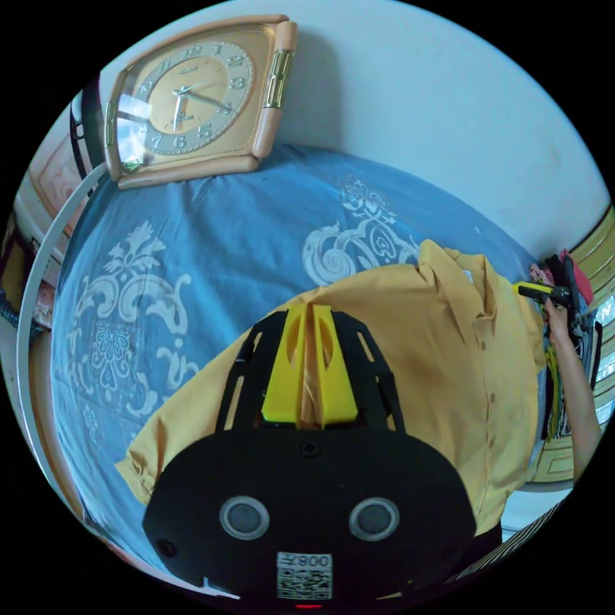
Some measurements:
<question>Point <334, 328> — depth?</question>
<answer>10.0 centimeters.</answer>
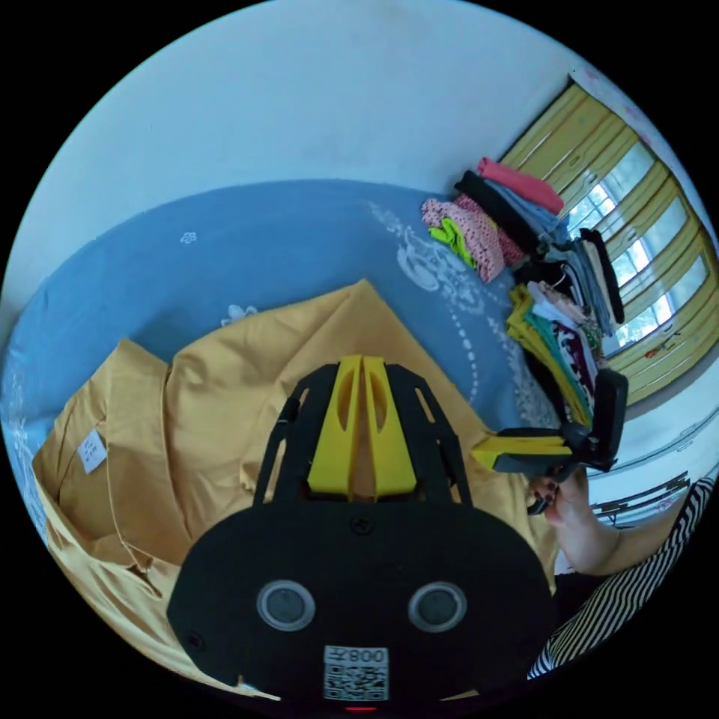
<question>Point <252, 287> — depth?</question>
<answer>16.9 centimeters.</answer>
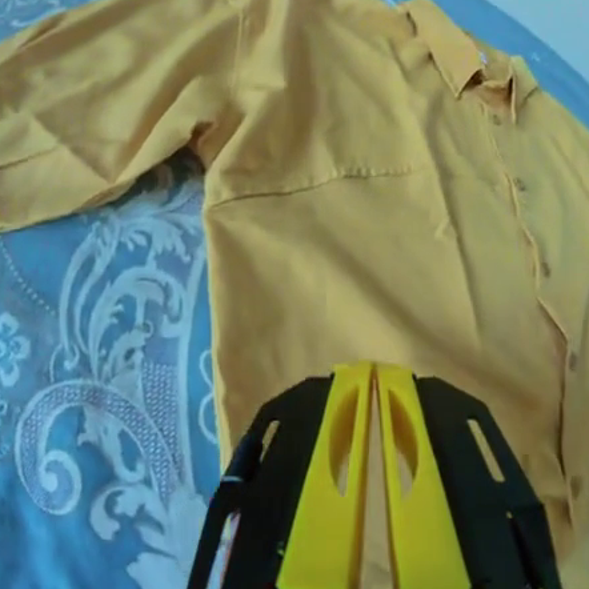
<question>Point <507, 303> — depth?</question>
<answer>24.2 centimeters.</answer>
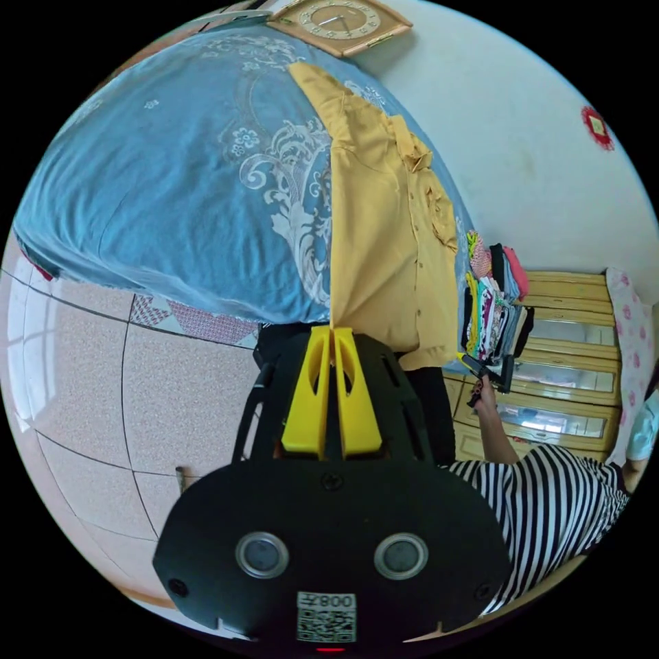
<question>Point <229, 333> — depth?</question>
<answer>57.1 centimeters.</answer>
